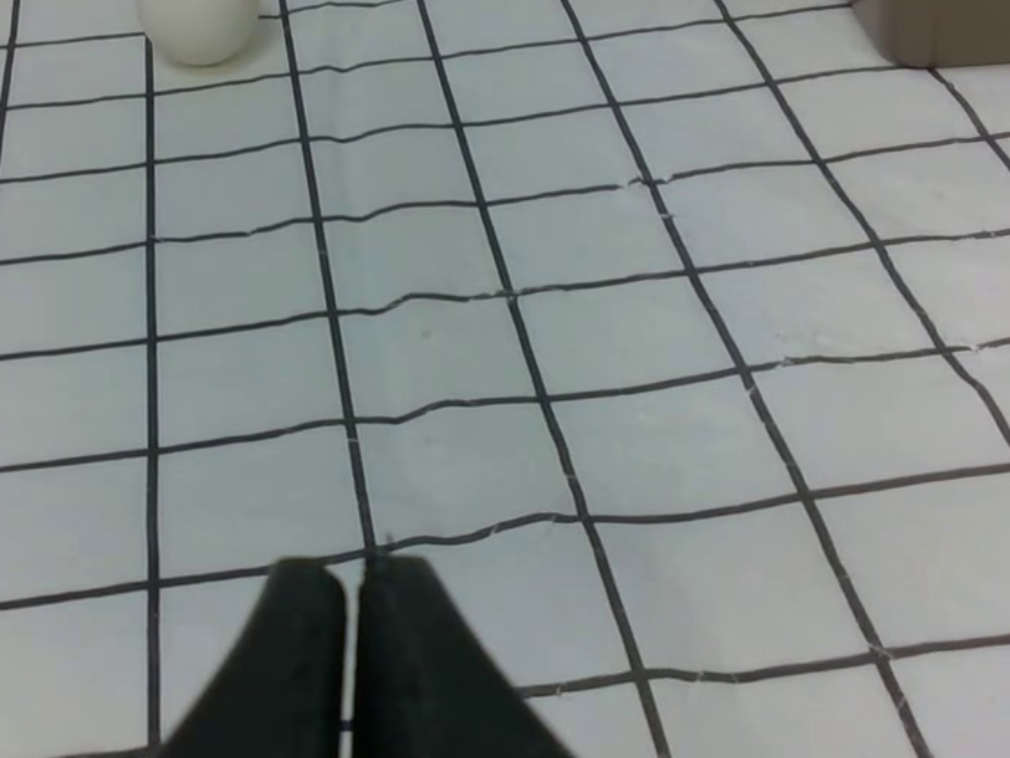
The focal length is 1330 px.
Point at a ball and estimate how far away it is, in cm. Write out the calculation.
Position in the image: (200, 3)
Endpoints: (137, 2), (258, 2)
Size in the image = 258 - 137 = 121 px
True size ~ 3.9 cm
Distance = focal length * true size / size in the image = 1330 * 3.9 / 121 = 42.9 cm
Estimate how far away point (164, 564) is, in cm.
28.9
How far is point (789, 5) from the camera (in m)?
0.44
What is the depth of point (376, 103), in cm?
41.4
